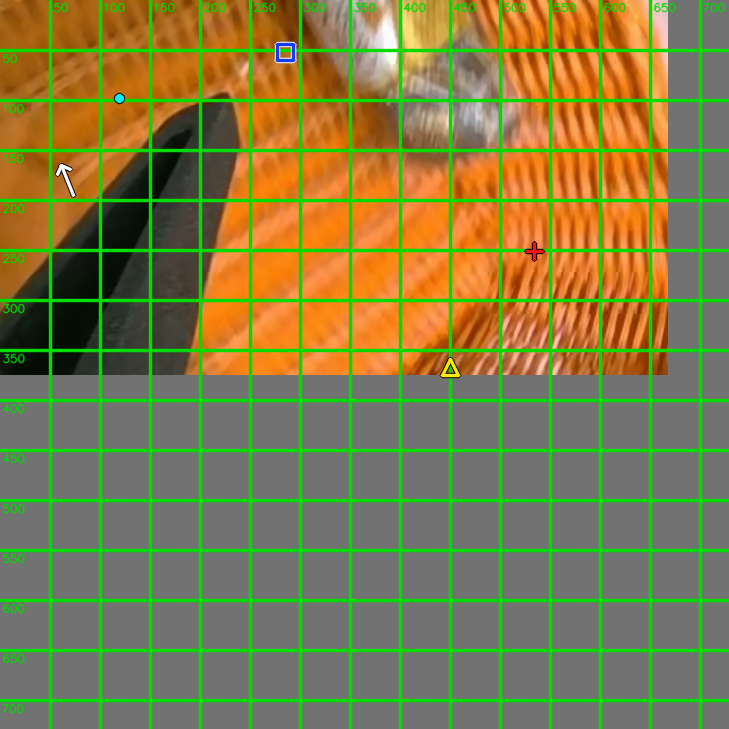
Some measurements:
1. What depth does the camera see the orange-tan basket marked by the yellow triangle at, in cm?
30.3 centimeters
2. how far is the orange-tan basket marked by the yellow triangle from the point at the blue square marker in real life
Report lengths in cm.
12.6 centimeters
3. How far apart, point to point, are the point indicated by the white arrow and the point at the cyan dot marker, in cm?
2.4 centimeters
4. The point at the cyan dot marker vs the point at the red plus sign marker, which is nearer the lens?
the point at the cyan dot marker
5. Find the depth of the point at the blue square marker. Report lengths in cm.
27.0 centimeters
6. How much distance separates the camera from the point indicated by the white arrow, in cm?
24.0 centimeters
